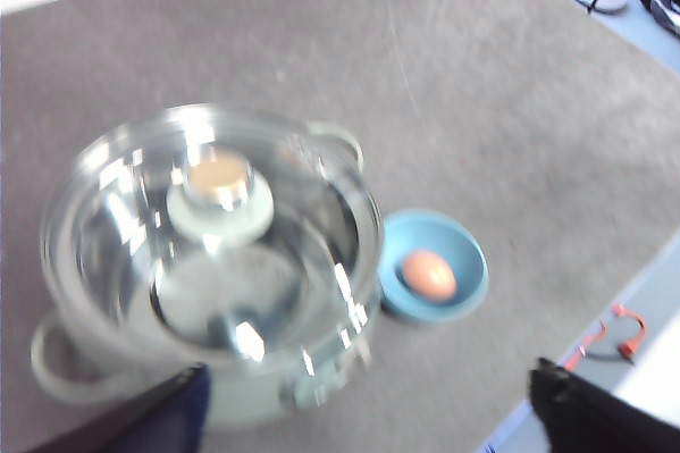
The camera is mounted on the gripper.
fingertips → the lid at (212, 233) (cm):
24.2
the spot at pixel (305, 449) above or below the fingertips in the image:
below
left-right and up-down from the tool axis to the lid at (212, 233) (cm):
left by 10.6, down by 2.4
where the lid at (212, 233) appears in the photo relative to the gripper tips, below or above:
above
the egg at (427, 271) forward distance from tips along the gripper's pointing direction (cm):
36.1
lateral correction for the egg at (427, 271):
right
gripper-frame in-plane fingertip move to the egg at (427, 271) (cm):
right by 5.5, down by 10.4
